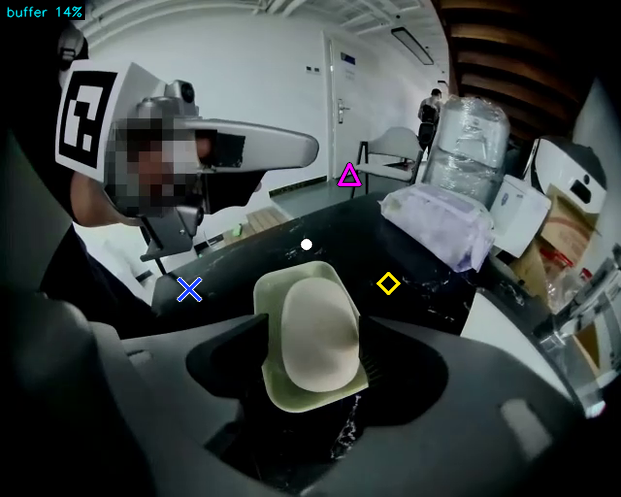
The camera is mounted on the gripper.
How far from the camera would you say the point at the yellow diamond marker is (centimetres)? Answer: about 16.1 centimetres
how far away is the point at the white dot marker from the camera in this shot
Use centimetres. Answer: about 21.7 centimetres
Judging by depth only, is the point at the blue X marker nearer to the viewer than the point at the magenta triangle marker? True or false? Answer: true
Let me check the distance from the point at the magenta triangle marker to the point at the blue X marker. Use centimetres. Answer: about 259.0 centimetres
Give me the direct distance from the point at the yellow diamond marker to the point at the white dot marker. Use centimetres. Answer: about 12.4 centimetres
